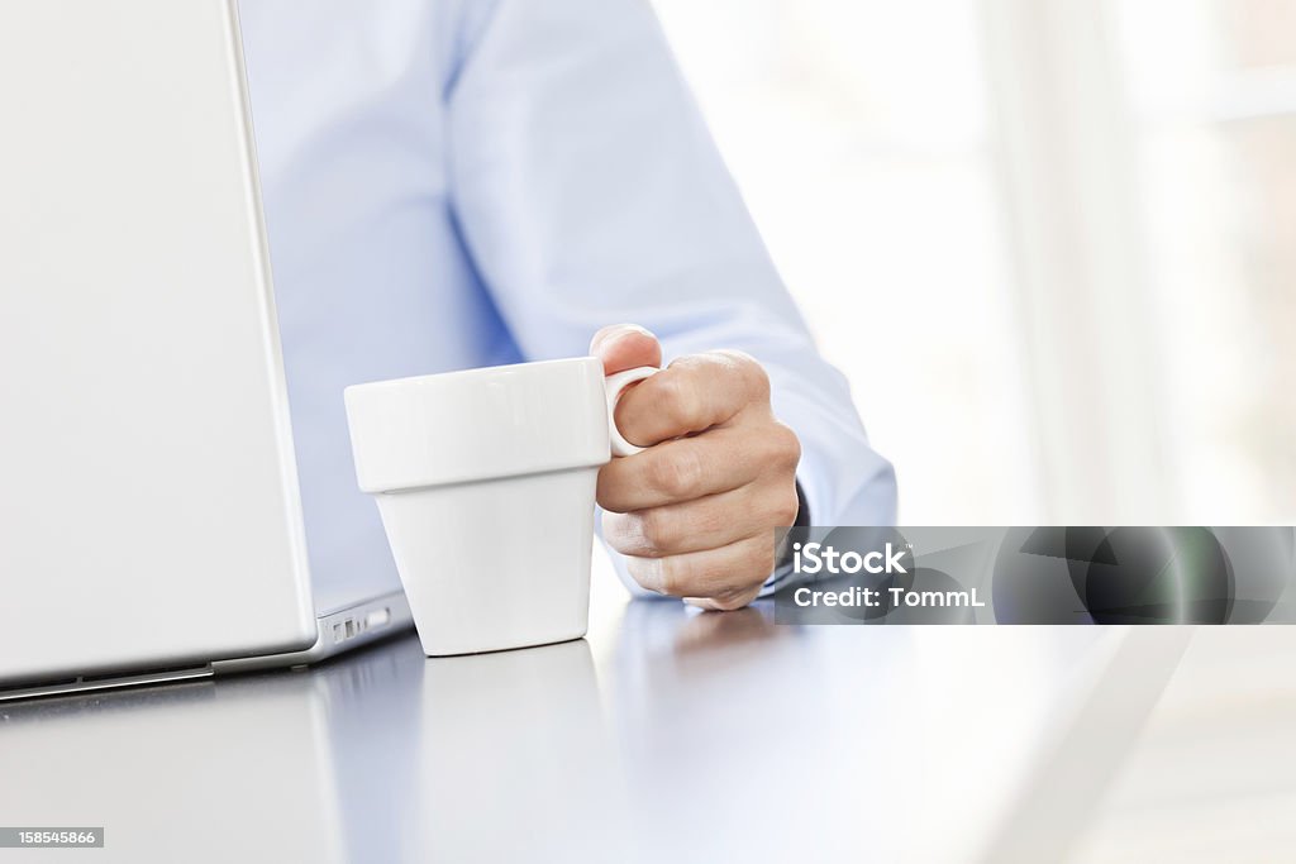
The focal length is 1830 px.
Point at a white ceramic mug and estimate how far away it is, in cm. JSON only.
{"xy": [491, 495], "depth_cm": 61.2}
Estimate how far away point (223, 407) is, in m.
0.60
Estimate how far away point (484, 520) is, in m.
0.61
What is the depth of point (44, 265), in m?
0.61
